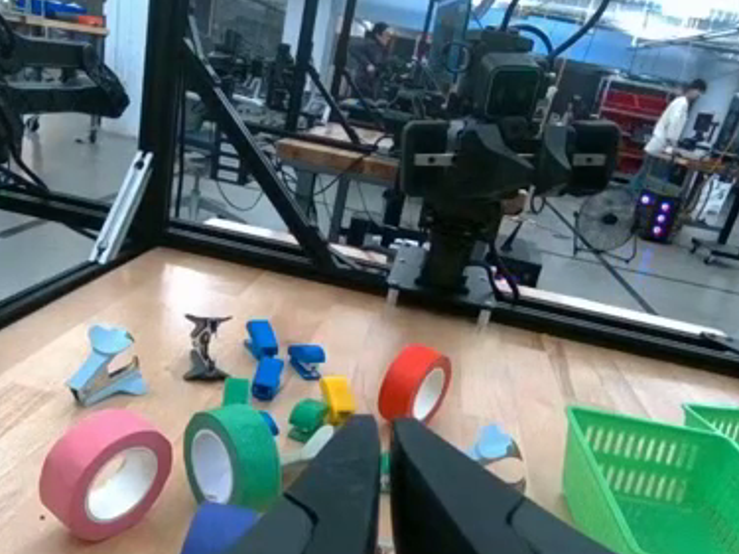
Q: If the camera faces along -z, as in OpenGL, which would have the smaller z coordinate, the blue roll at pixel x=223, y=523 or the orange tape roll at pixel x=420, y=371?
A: the orange tape roll
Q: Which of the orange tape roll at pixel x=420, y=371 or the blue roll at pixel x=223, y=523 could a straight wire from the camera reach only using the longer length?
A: the orange tape roll
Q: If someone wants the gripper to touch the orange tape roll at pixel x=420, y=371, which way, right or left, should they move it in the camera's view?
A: right
